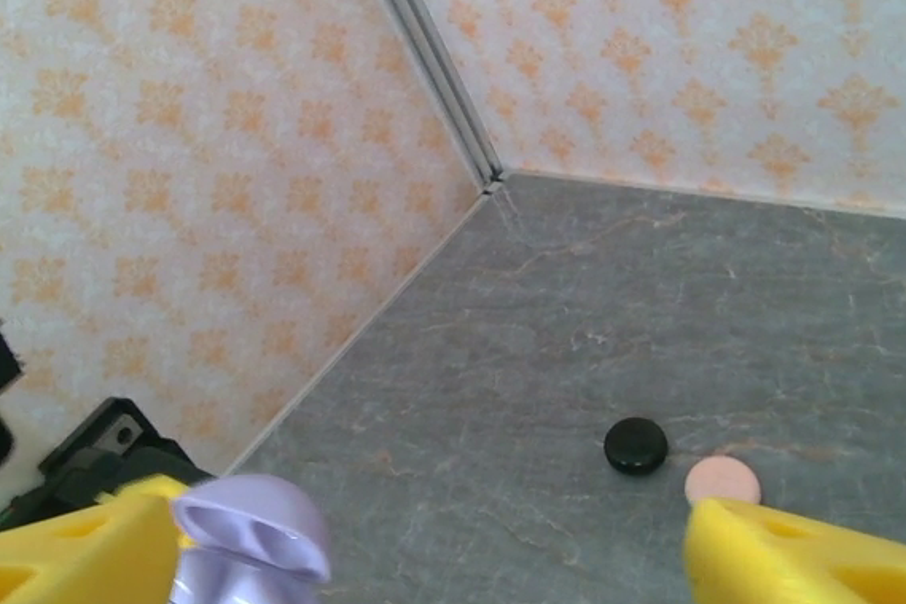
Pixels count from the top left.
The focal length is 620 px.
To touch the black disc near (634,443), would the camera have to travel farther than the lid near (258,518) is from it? yes
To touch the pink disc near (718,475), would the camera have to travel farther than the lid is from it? yes
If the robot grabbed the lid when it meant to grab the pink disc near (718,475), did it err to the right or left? left
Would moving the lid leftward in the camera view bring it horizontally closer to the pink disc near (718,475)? no
